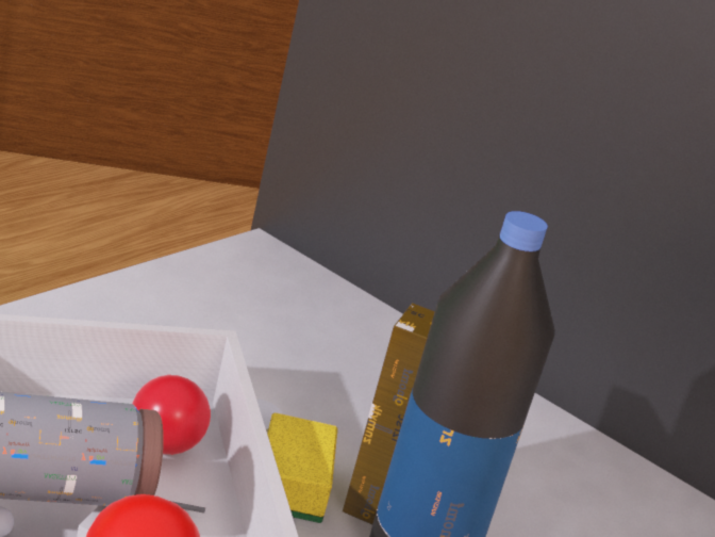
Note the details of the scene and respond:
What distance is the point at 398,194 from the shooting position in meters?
1.41

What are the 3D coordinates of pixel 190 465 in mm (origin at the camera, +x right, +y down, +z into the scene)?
(-140, 165, 1108)

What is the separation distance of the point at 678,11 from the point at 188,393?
54.0 centimetres

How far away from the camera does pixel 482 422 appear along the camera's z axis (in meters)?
0.96

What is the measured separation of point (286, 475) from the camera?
106.6 centimetres

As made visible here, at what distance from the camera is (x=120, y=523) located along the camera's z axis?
84.0 centimetres

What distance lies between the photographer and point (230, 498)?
1082 millimetres

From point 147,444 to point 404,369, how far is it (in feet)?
0.70

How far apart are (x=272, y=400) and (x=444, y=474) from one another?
290 millimetres

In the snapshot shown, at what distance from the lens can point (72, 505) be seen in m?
1.03

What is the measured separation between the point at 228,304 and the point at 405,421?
1.359ft

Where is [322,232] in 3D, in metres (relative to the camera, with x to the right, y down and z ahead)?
(-0.039, -0.040, 1.489)

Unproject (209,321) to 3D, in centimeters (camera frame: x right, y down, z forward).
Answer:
(-15.0, 5.3, 133.5)

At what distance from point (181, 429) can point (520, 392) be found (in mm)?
291

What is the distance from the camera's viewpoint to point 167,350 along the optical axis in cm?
115.8

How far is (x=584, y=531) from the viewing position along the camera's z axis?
116.5 centimetres

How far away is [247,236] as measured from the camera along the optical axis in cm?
152.5

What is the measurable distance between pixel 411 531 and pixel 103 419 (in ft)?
0.82
